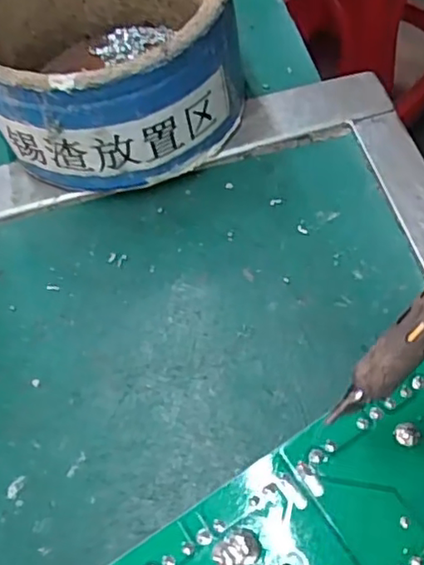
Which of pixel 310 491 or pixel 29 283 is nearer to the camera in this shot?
pixel 310 491

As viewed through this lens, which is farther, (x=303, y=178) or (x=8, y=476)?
(x=303, y=178)

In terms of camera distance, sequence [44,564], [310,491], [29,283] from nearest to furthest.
[310,491] → [44,564] → [29,283]

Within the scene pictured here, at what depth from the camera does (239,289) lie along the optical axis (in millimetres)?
275

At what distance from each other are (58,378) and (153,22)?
206 mm

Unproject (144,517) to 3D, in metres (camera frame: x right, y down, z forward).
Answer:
(-0.025, 0.087, 0.230)

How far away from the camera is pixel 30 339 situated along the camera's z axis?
0.277 m

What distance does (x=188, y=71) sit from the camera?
0.264m

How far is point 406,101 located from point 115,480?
1.144 metres

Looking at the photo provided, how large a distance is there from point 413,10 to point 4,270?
1.302 metres

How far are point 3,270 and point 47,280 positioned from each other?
0.023 metres

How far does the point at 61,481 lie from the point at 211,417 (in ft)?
0.201

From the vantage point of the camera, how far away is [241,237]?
0.289 m

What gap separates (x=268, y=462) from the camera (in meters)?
0.184

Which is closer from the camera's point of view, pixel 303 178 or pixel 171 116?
pixel 171 116

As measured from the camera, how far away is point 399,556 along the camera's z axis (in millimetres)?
163

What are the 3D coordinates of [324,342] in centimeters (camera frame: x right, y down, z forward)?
(4.7, 2.5, 25.5)

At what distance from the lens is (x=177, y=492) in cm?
23.3

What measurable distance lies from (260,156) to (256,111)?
2.7 cm

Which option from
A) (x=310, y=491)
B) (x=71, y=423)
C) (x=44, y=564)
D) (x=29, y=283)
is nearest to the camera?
(x=310, y=491)

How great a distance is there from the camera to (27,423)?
0.843ft

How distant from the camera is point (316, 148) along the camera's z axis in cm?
30.8

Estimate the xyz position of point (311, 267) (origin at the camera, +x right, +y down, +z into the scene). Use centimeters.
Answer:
(4.4, -0.7, 27.5)
